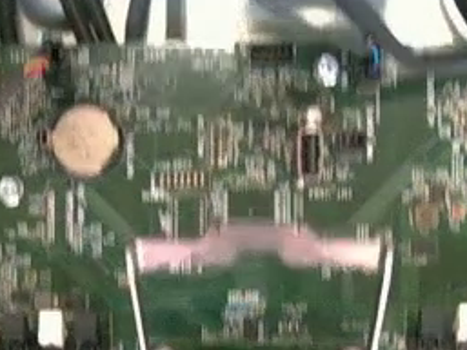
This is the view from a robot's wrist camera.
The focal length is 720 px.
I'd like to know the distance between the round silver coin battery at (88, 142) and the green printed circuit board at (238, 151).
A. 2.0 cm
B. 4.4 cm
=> B
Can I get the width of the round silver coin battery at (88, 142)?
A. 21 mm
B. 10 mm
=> A
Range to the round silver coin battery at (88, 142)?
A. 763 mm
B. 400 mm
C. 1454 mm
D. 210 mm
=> D
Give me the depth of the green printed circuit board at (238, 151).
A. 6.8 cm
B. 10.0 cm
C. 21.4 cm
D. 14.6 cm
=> C
